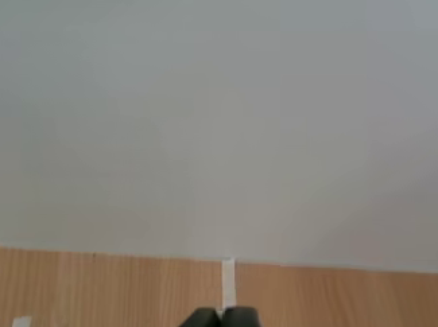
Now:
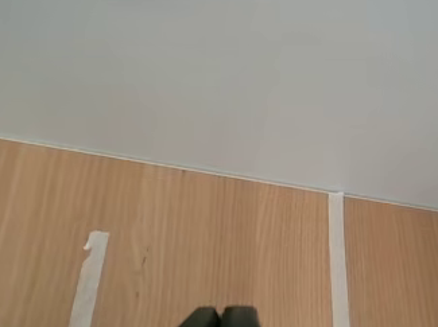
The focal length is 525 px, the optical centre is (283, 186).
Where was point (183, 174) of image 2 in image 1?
[94, 257]
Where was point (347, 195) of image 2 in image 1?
[238, 261]
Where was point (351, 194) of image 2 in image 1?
[241, 259]
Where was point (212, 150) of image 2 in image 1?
[117, 237]
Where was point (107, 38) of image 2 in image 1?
[16, 169]
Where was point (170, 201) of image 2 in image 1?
[83, 283]
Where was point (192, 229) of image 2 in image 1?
[103, 306]
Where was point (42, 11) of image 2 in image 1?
out of view
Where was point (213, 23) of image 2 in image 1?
[102, 155]
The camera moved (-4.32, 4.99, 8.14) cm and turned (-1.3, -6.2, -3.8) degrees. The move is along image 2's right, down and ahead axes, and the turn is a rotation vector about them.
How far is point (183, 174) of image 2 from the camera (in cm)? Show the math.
In image 1: (94, 257)
Lens distortion: small
Without the rotation = (94, 257) rotated by (1.3, 6.2, 3.8) degrees = (153, 232)
Disparity in y = 232 - 174 = 58 px
Pixels from centre = 232 - 186 = 46 px
Depth = (focal length * move down - pixels from centre * move ahead) / disparity = (525 * 4.99 - 46 * 8.14) / 58 = (2619.75 - 374.44) / 58 = 2245.31 / 58 = 38.7 cm
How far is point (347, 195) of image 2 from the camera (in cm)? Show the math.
In image 1: (238, 261)
Lens distortion: small
Without the rotation = (238, 261) rotated by (1.3, 6.2, 3.8) degrees = (290, 247)
Disparity in x = 290 - 347 = -57 px
Pixels from centre = 290 - 283 = 7 px
Depth = (focal length * move right - pixels from centre * move ahead) / disparity = (525 * (-4.32) - 7 * 8.14) / (-57) = (-2268 - 56.98) / (-57) = -2324.98 / (-57) = 40.8 cm
